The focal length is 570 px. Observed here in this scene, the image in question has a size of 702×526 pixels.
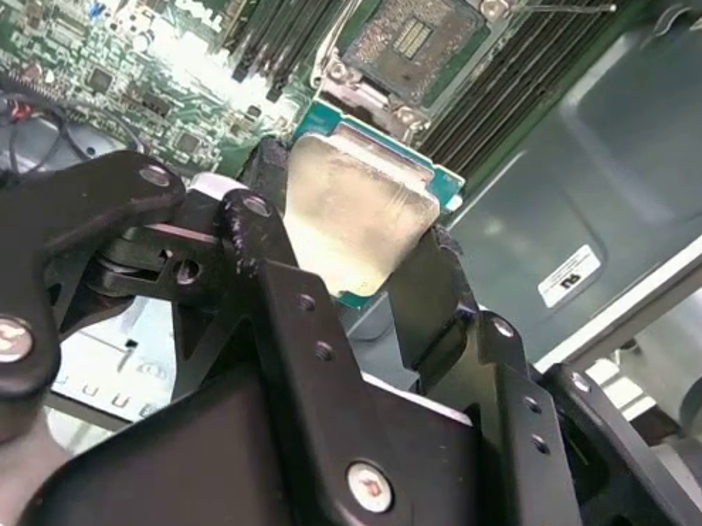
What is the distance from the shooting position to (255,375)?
0.254 ft

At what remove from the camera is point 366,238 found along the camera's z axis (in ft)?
0.499

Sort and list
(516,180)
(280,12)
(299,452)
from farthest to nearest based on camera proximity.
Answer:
(516,180), (280,12), (299,452)

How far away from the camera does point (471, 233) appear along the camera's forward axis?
1.119 feet

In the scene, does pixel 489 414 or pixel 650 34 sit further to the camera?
pixel 650 34

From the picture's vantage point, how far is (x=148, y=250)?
0.323 ft

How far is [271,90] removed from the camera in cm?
30.5

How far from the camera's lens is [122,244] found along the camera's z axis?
0.096 meters

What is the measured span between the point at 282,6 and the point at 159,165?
0.687 feet

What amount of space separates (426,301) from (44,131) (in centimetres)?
28.6

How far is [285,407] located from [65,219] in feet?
0.140

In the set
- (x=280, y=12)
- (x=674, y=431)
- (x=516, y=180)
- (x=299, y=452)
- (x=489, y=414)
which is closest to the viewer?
(x=299, y=452)

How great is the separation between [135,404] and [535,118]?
0.295m

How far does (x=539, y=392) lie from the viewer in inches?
3.98

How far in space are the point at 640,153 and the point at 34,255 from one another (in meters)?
0.257

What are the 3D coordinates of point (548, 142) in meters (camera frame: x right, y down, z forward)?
(0.109, -0.067, 0.317)

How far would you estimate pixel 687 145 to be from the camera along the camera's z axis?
9.35 inches

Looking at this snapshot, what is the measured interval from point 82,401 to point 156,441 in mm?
320

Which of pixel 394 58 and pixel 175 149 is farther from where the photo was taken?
pixel 175 149

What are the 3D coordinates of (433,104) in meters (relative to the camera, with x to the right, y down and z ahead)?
(0.046, -0.089, 0.318)

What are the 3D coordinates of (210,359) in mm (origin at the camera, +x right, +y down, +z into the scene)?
(-24, 16, 94)

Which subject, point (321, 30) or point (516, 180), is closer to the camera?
point (321, 30)

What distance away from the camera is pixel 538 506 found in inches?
2.94
